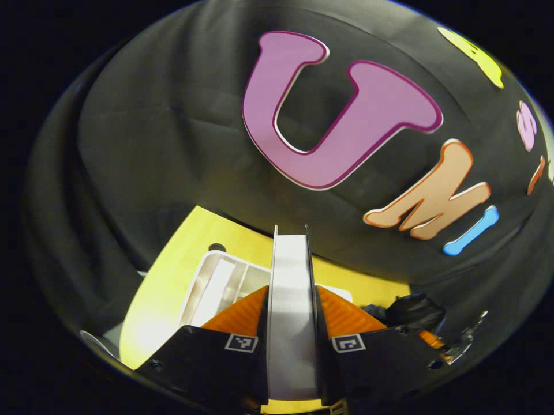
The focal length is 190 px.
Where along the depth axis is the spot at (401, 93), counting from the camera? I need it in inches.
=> 5.4 inches
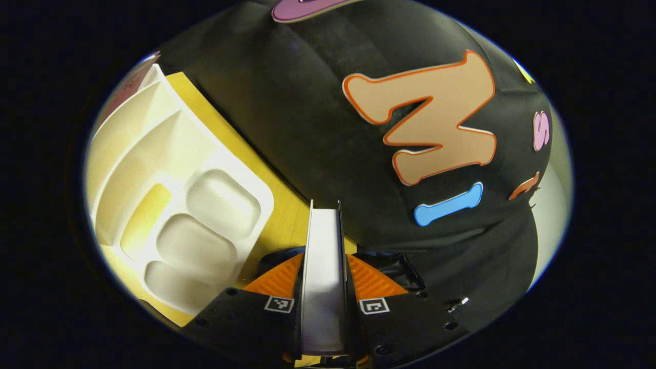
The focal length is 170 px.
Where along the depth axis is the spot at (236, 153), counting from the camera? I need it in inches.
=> 16.3 inches
